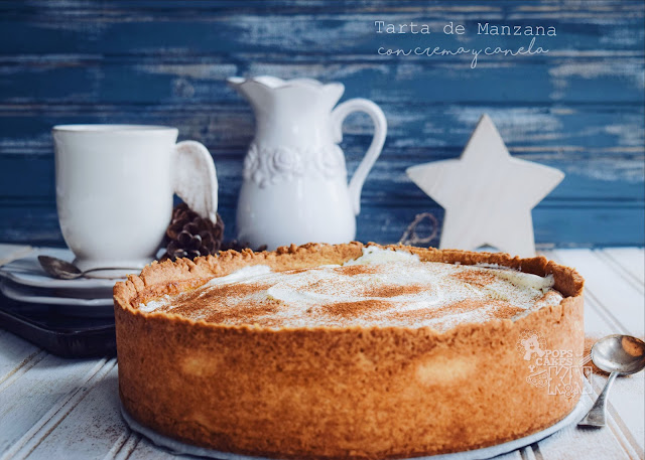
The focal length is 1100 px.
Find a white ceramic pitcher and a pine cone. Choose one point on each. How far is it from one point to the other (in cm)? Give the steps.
White ceramic pitcher: pixel (300, 163), depth ~ 104.0 cm
Pine cone: pixel (191, 235), depth ~ 101.3 cm
Gap in the image plane ~ 12.0 cm
Depth gap = 104.0 - 101.3 = 2.7 cm
Distance = sqrt(gap in the image plane**2 + depth gap**2) = sqrt(12.0**2 + 2.7**2) = 12.3 cm
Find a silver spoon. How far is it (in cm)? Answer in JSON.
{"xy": [70, 268], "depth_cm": 94.4}
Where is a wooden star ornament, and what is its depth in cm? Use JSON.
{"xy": [487, 194], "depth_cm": 112.2}
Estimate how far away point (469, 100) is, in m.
1.156
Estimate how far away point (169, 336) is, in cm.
69.6
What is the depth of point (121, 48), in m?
1.150
